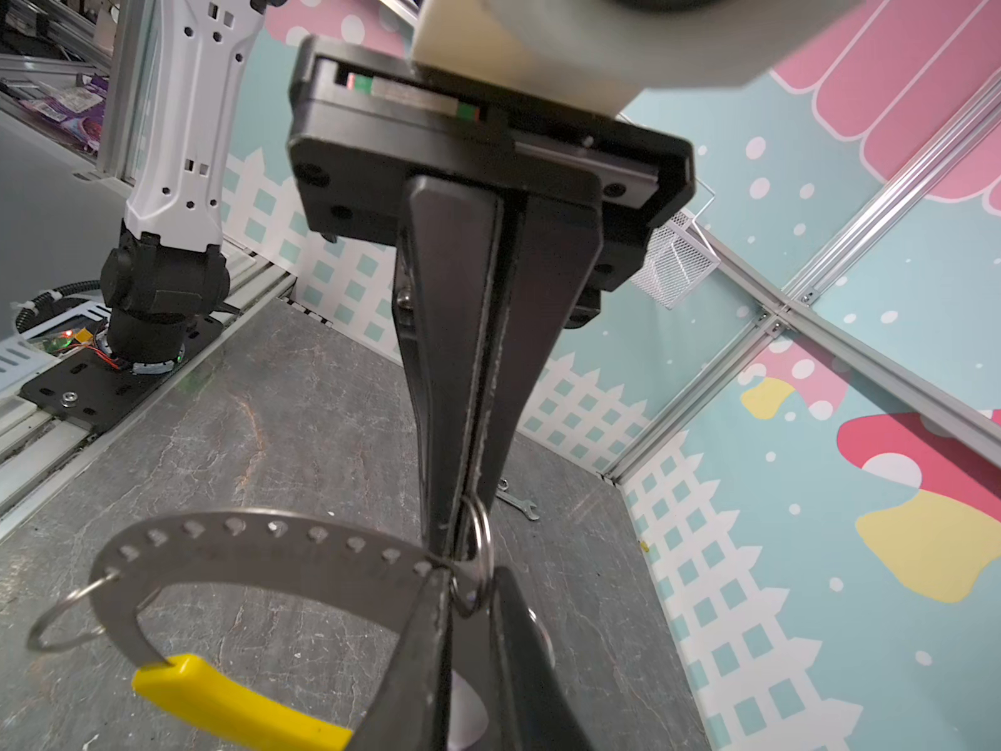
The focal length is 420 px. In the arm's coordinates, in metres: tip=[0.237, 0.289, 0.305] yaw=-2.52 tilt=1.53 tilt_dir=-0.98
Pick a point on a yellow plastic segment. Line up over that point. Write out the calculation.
Yellow plastic segment: pixel (230, 699)
Going straight down, the gripper lands at: (461, 604)
Error right in the picture: about -0.030 m
Error up in the picture: about -0.001 m
Picture right, in the arm's axes = (cos(yaw), sin(yaw)) = (cos(-2.52), sin(-2.52)) = (-0.813, -0.582)
Picture up, in the arm's axes = (-sin(yaw), cos(yaw)) = (0.582, -0.813)
Move = error right * picture right + error up * picture up = -0.030 * (-0.813, -0.582) + (-0.001) * (0.582, -0.813) = (0.024, 0.018) m
New position = tip + move = (0.237, 0.289) + (0.024, 0.018) = (0.261, 0.307) m
Length of the move = sqrt(0.024^2 + 0.018^2) = 0.030 m
Lined up to begin with (within 0.02 m)? 0.030 >= 0.02, so no
